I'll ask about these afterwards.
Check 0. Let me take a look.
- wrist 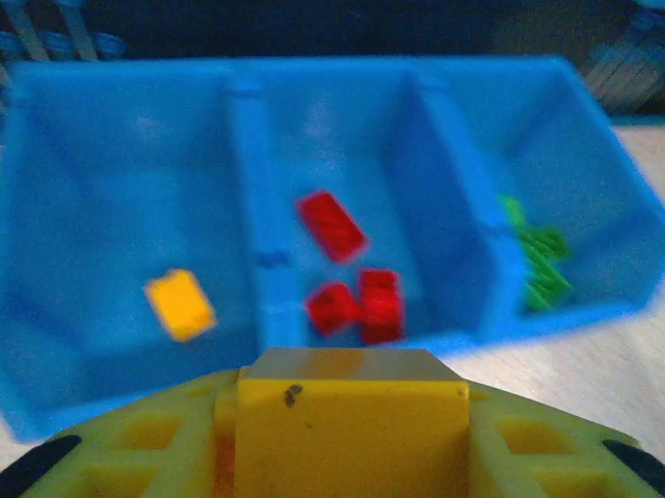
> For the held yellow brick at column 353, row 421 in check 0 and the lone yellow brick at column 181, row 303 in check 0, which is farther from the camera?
The lone yellow brick.
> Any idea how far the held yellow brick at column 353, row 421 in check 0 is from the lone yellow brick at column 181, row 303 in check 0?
0.253m.
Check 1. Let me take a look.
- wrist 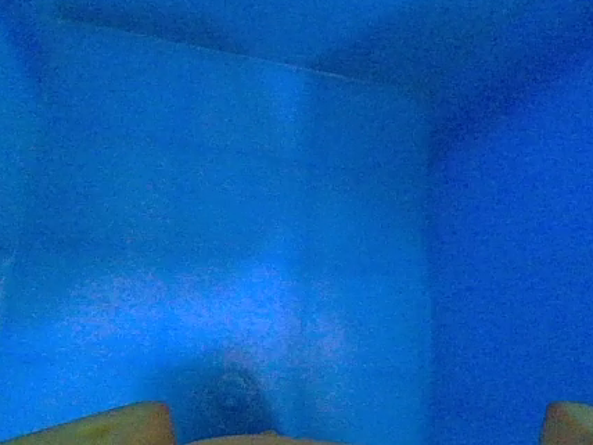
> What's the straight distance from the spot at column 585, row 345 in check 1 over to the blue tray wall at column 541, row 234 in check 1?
0.030m.
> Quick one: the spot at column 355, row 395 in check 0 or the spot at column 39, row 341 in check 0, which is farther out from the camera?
The spot at column 39, row 341 in check 0.
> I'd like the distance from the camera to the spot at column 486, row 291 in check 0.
0.268m.
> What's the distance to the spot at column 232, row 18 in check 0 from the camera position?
0.336m.
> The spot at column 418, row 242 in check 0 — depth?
0.363m.
